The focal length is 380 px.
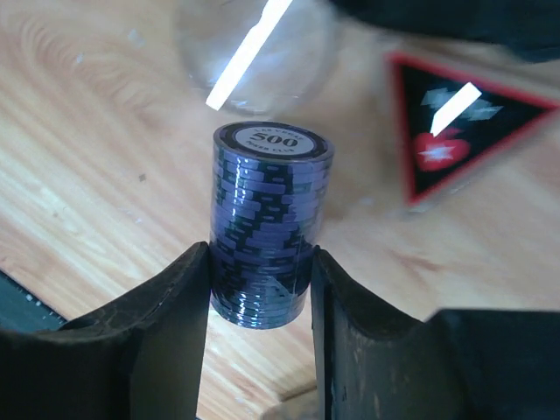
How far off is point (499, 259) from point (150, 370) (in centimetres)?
14.1

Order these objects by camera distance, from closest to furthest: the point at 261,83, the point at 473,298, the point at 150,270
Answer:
the point at 261,83 → the point at 473,298 → the point at 150,270

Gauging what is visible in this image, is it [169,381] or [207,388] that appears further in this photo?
[207,388]

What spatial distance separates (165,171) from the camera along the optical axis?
17.9cm

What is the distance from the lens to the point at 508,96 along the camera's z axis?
4.74 inches

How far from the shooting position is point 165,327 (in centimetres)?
8.7

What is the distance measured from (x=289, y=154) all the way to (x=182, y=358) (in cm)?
6.7

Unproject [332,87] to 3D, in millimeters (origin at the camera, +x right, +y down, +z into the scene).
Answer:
(19, -45, 138)

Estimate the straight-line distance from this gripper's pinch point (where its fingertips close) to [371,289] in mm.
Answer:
62

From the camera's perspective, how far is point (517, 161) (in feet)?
0.443

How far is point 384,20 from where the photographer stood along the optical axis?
11.2 cm

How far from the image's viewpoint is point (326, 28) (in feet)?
0.423

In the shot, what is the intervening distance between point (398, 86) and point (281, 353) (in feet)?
0.515

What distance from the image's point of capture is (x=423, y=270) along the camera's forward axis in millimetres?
166

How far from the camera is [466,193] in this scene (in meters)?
0.145

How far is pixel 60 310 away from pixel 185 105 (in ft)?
0.609

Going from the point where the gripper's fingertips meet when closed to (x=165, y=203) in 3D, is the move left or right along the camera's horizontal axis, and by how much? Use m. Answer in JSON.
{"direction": "left", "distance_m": 0.050}

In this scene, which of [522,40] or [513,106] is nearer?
[522,40]

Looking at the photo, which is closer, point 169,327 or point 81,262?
point 169,327

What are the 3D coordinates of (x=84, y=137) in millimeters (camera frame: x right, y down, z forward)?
(-96, -36, 182)

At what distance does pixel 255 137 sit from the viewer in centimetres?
12.7

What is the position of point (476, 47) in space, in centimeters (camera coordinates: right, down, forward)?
(6.2, -5.2, 11.9)

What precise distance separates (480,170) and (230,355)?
173 mm

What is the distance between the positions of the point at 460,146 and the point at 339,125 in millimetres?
44

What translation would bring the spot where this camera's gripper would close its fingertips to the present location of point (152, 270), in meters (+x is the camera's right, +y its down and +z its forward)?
(-0.065, 0.017, 0.063)

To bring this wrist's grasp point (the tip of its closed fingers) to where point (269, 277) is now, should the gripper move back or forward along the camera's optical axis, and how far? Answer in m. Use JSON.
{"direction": "back", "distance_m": 0.018}

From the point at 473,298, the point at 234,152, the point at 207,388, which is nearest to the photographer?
the point at 234,152
